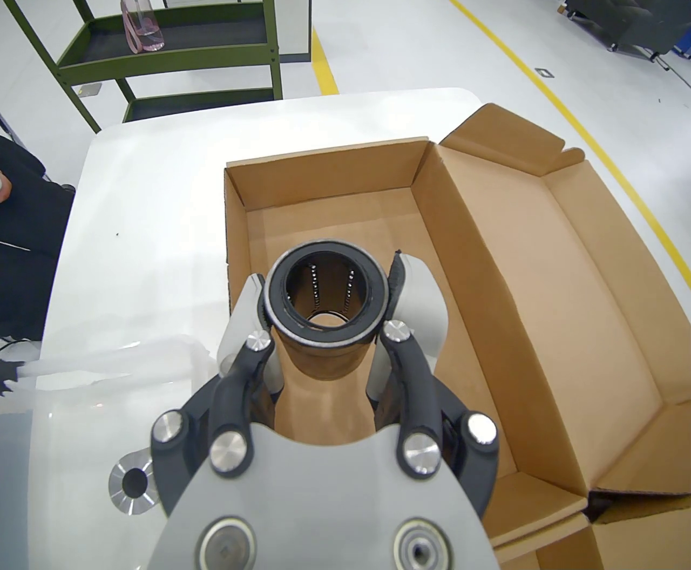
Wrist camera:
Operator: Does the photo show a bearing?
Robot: yes
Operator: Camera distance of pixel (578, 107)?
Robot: 1374 mm
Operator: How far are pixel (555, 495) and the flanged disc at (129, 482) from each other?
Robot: 283 mm
